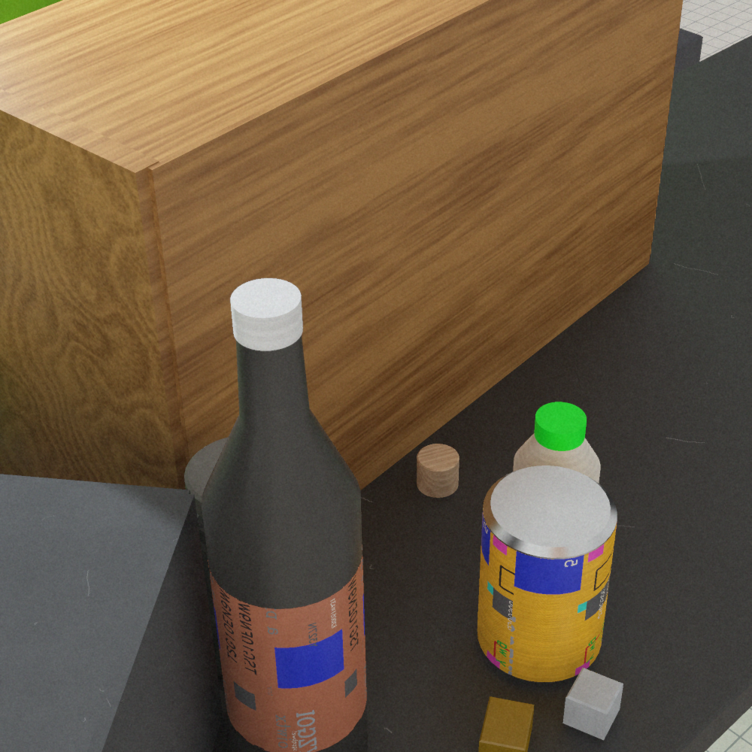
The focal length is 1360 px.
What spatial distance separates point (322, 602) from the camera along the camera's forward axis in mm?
644

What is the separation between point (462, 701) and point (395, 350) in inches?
9.18

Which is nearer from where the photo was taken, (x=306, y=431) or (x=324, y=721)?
(x=306, y=431)

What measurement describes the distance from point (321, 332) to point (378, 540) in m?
0.155

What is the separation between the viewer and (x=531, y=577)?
736mm

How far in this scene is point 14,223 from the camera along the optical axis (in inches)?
29.71

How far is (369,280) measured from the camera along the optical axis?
2.736 feet

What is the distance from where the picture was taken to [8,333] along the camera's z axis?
2.710 ft

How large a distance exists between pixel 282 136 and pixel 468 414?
1.093ft

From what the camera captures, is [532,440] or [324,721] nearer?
[324,721]

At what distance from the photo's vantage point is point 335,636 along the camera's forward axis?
664mm

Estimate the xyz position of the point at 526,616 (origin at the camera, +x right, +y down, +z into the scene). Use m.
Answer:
(0.083, 0.134, 0.756)

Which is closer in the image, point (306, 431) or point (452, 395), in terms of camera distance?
point (306, 431)

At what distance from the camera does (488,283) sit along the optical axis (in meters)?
0.949

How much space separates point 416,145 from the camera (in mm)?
815

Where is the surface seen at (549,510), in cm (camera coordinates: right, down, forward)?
(9.5, 7.4, 74.8)

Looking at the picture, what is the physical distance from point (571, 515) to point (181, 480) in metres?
0.220

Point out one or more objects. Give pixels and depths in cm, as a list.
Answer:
- can (544, 572): 73.2 cm
- cube (592, 703): 74.9 cm
